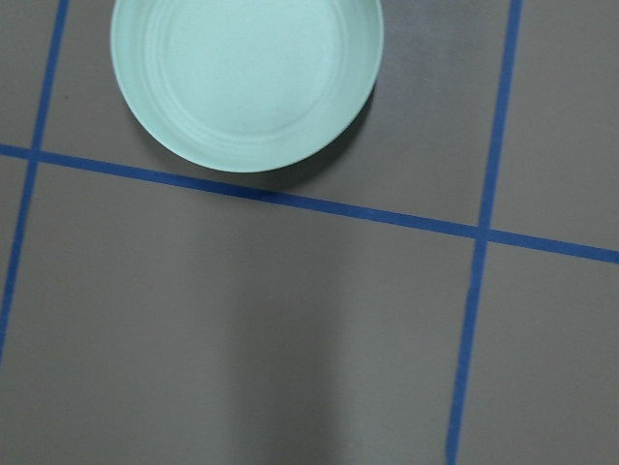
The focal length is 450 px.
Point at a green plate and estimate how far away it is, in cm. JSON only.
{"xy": [246, 86], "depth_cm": 39.5}
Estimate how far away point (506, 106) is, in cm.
38.1
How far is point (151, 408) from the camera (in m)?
0.395
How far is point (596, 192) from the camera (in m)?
0.371
